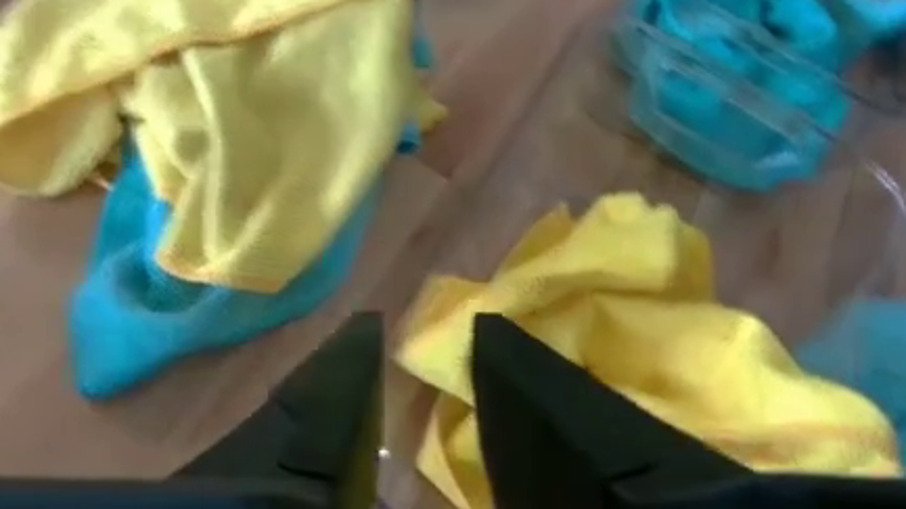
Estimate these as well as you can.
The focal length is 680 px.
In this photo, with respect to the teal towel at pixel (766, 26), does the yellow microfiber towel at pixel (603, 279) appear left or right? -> left
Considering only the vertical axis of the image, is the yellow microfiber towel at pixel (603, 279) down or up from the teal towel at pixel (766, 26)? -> down
